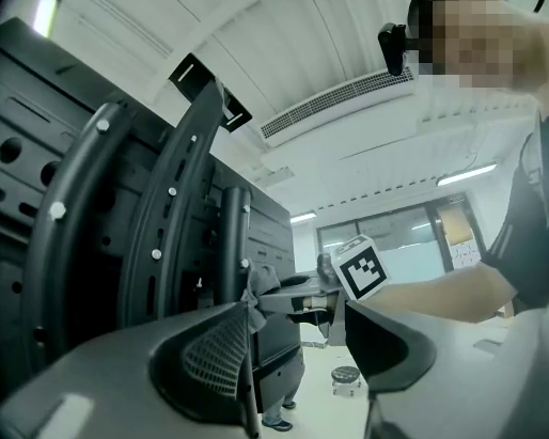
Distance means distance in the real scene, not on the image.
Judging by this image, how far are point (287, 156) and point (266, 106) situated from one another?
55.8 cm

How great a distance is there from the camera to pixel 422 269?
2.35 m

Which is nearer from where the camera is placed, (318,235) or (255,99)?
(255,99)

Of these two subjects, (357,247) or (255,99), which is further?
(255,99)

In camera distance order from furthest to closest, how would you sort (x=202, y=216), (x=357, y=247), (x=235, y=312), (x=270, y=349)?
(x=270, y=349)
(x=202, y=216)
(x=357, y=247)
(x=235, y=312)

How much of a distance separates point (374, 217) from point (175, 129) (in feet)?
12.83

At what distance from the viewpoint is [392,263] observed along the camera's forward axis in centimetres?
276.4

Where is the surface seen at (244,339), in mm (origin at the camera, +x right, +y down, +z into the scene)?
(-20, 71, 83)

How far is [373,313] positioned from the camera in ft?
0.19

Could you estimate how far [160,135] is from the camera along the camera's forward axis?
31.9cm

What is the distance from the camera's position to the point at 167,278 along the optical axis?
0.18 meters

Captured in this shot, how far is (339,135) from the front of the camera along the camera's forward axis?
136.9 centimetres

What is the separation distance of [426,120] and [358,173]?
130.5 cm

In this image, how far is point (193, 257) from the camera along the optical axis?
228 millimetres

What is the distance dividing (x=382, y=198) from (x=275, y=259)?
11.291ft

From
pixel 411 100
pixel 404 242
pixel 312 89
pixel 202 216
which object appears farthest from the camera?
pixel 404 242

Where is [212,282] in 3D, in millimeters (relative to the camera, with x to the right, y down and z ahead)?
(-105, 103, 251)

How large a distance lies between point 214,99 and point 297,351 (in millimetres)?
792

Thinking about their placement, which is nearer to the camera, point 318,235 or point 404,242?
point 404,242

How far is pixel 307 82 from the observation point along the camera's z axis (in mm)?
1191

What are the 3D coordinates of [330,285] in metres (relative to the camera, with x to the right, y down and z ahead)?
(0.071, 0.086, 0.190)

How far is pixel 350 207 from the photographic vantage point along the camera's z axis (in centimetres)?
333.0

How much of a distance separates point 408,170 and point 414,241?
154.2cm
